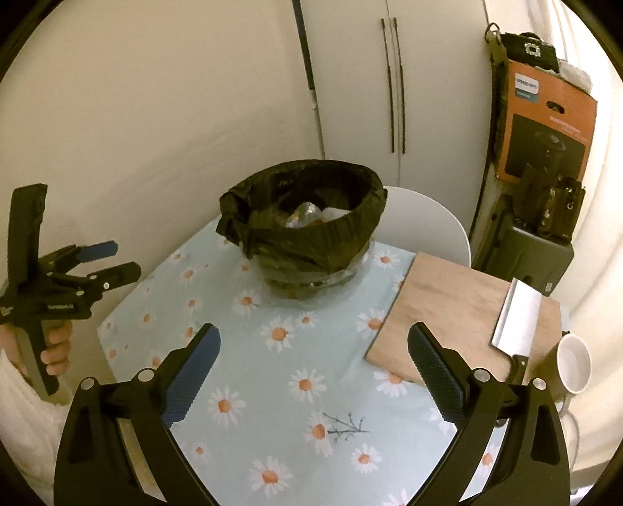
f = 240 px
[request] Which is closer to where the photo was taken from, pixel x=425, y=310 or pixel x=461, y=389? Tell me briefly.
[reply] That's pixel x=461, y=389.
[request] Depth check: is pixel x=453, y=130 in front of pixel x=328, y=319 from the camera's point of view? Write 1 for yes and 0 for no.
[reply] 0
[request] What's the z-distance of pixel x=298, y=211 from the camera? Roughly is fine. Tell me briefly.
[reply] Around 40 centimetres.
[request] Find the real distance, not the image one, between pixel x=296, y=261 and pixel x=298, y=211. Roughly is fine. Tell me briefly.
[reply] It comes to 12 centimetres.
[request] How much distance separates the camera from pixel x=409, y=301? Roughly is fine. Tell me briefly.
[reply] Estimated at 37 centimetres.
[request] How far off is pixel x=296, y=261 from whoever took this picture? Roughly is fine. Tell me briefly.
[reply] Approximately 31 centimetres.
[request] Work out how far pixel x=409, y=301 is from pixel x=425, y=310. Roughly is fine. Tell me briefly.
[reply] Approximately 3 centimetres.
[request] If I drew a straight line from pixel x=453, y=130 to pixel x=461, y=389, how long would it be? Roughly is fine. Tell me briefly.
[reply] roughly 129 centimetres
